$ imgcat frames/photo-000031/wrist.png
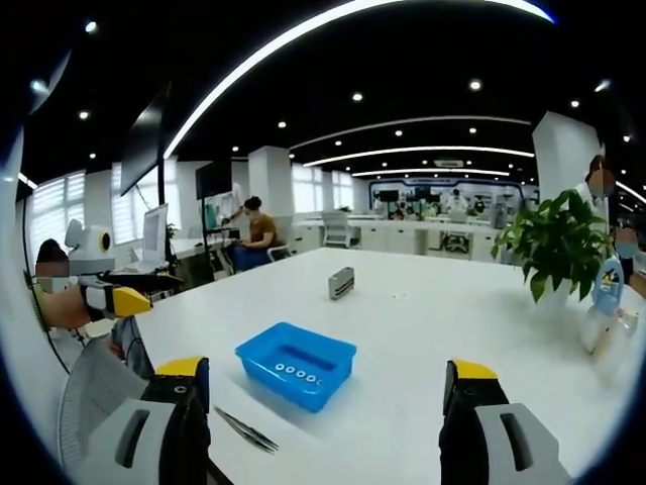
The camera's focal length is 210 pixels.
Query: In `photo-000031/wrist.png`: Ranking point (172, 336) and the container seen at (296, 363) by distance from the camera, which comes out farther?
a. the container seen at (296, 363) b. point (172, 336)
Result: b. point (172, 336)
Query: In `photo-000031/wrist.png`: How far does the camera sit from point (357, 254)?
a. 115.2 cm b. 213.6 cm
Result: a. 115.2 cm
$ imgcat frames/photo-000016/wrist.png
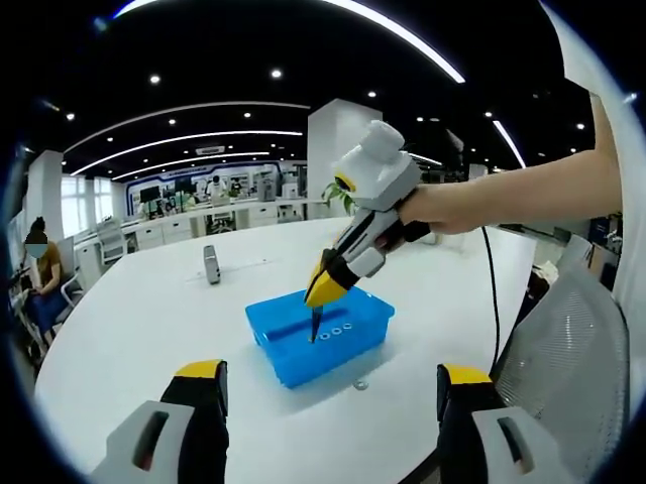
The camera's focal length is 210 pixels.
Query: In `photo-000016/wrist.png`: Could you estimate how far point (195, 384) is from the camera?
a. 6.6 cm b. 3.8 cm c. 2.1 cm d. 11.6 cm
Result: a. 6.6 cm
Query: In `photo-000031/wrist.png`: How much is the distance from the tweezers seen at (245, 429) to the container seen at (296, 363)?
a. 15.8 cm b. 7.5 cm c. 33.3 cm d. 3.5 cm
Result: a. 15.8 cm
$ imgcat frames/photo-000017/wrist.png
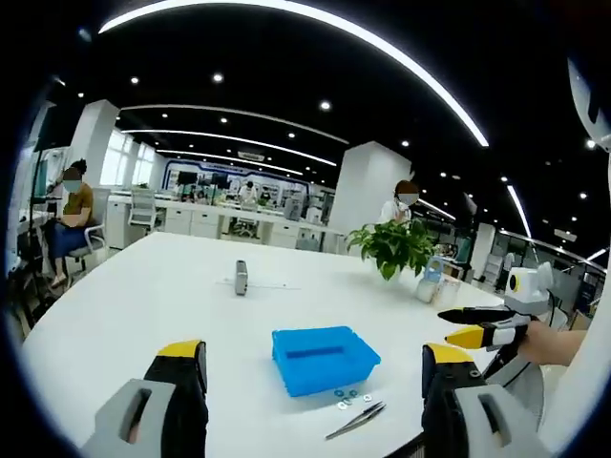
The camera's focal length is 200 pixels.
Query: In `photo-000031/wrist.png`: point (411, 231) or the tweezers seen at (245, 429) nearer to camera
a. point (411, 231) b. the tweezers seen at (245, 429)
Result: b. the tweezers seen at (245, 429)
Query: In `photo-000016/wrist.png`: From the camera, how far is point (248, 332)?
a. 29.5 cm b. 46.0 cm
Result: a. 29.5 cm
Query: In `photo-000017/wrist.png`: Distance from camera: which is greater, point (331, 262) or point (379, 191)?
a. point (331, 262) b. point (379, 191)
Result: b. point (379, 191)
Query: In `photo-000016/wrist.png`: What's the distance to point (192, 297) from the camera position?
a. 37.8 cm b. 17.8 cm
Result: a. 37.8 cm
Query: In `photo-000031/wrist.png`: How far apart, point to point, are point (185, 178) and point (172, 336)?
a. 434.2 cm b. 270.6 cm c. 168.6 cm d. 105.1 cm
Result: a. 434.2 cm
